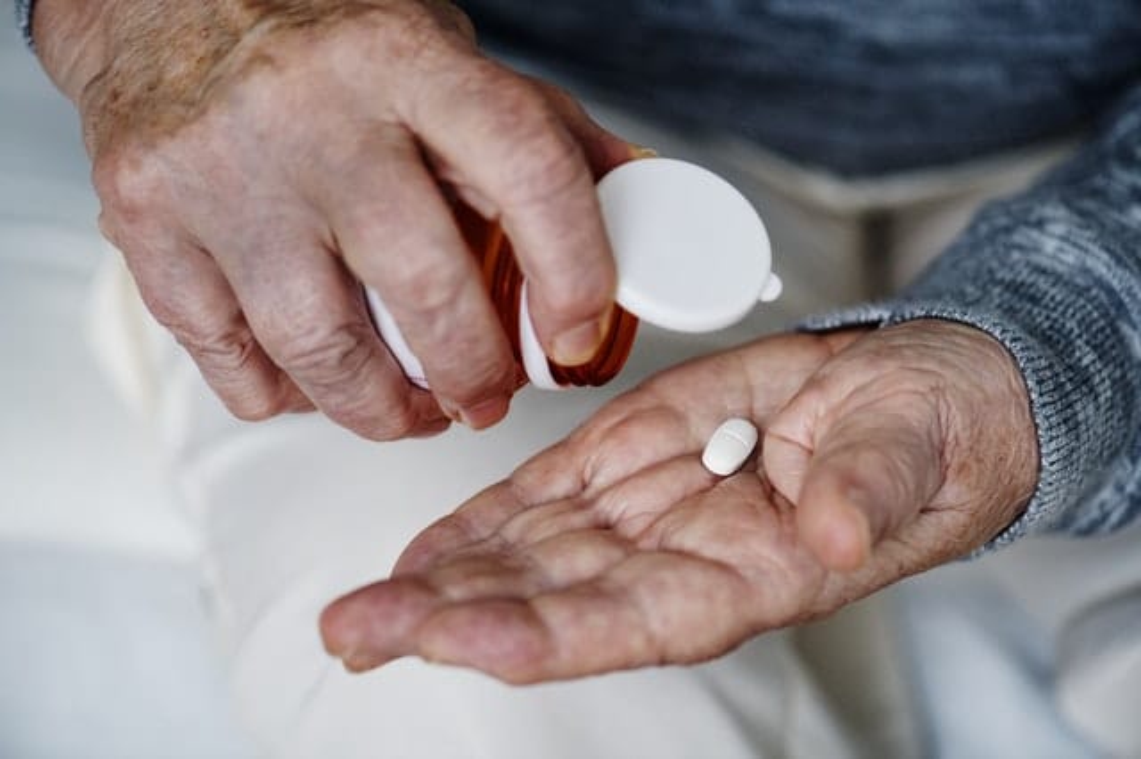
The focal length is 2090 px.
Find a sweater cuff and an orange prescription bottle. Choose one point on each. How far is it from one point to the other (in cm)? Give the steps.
Sweater cuff: pixel (1036, 382), depth ≈ 50.1 cm
Orange prescription bottle: pixel (655, 269), depth ≈ 46.7 cm
Offset across the image ≈ 9.6 cm
Depth offset = 50.1 - 46.7 = 3.4 cm
Straight-line distance = sqrt(offset across the image^2 + depth offset^2) = sqrt(9.6^2 + 3.4^2) = 10.2 cm
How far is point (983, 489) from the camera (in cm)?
48.7
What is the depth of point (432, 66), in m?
0.46
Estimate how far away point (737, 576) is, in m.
0.46
